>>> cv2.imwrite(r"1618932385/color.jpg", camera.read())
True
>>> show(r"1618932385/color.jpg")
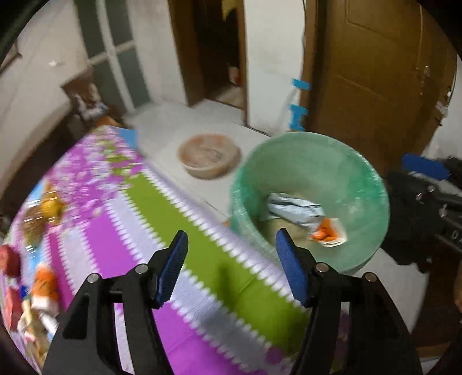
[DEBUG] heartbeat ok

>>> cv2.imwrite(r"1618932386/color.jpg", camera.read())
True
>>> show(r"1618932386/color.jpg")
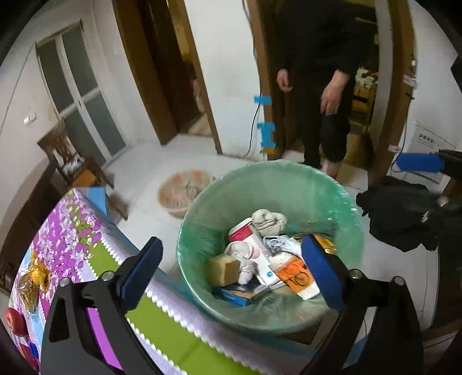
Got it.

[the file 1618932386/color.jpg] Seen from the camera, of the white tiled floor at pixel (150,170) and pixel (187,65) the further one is pixel (187,65).
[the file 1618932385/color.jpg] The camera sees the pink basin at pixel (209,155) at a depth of 52 inches.
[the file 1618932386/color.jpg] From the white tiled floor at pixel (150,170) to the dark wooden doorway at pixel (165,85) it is 42 inches.
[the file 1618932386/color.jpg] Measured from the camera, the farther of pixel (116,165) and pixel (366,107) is pixel (116,165).
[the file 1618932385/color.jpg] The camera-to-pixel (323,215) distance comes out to 13 inches.
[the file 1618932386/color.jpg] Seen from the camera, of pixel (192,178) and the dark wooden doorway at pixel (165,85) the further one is the dark wooden doorway at pixel (165,85).
